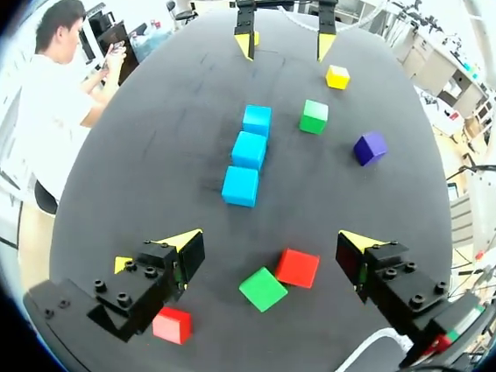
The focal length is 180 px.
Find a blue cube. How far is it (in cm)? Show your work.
Position in the image: (240, 179)
Edge pixels: (224, 183), (256, 189)
Span in pixels = sqrt((256 - 224)**2 + (189 - 183)**2) = 33 px
True span ~ 3.2 cm
Depth = focal length * true span / span in pixels = 180 * 3.2 / 33 = 17.5 cm
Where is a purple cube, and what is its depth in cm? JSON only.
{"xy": [371, 148], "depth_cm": 20.0}
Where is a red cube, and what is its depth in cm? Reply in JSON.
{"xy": [297, 269], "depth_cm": 14.0}
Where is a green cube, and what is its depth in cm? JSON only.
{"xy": [264, 291], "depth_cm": 13.0}
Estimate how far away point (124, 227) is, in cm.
16.5
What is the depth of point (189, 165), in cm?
20.9
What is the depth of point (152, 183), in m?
0.195
